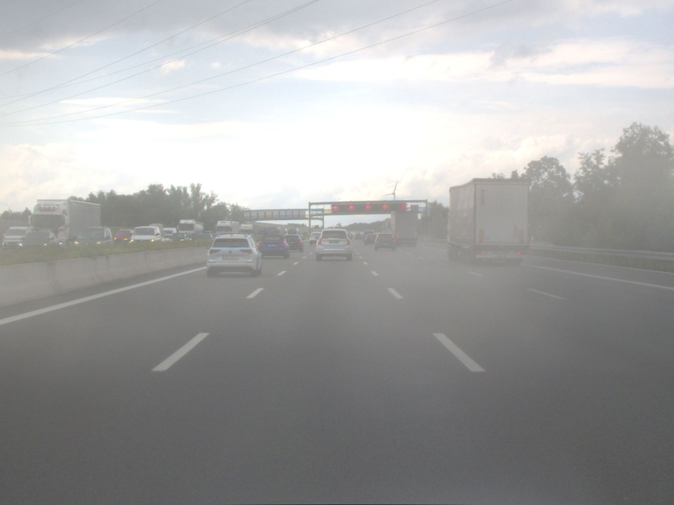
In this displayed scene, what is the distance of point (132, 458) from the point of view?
32.2ft

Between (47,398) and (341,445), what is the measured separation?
3816mm

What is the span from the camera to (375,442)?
10663mm

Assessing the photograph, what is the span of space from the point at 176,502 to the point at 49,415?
4.15 meters

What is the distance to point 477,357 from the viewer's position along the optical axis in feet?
58.6

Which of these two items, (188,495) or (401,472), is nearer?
(188,495)

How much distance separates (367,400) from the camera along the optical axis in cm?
1303

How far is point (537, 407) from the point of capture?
12.8 m

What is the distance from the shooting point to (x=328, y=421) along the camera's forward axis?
39.4 feet

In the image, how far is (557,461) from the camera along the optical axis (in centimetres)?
973

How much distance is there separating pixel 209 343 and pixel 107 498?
11548 mm

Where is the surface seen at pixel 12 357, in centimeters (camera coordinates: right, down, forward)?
(-395, 126, 1758)

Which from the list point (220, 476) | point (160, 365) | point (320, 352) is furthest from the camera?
point (320, 352)

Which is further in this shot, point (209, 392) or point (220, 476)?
point (209, 392)

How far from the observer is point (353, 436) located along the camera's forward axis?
1074 cm

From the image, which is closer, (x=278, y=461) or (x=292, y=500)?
(x=292, y=500)

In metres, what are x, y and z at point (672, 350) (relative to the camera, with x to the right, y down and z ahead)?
(4.45, 1.29, 19.14)

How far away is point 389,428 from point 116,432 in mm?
2102

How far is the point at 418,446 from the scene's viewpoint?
1051 cm

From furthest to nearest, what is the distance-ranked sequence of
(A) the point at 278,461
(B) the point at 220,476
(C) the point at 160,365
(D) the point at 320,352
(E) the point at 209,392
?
(D) the point at 320,352, (C) the point at 160,365, (E) the point at 209,392, (A) the point at 278,461, (B) the point at 220,476

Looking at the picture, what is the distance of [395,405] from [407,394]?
36.3 inches

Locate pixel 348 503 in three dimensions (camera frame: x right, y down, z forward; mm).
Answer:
(65, 1416, 8206)

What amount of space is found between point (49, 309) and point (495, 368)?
13703 millimetres
